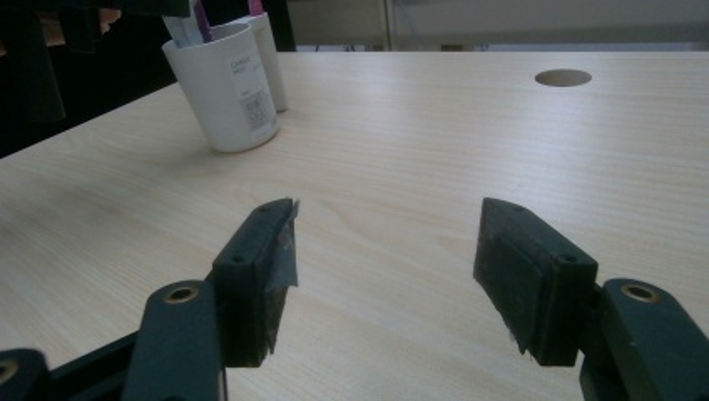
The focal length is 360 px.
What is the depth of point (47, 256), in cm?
25.5
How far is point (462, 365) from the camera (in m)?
0.145
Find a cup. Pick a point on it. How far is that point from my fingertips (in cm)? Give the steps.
Where the fingertips would meet: at (382, 221), depth ≈ 11.2 cm
Cup: at (218, 67), depth ≈ 29.2 cm
Ahead = object depth − fingertip depth = 29.2 − 11.2 = 18.0 cm
Right of the fingertips ≈ -11.8 cm
Down from the fingertips ≈ -11.4 cm
Total distance = √(ahead² + right² + down²) = √(18.0² + (-11.8)² + (-11.4)²) = 24.4 cm
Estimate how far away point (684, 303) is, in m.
0.150
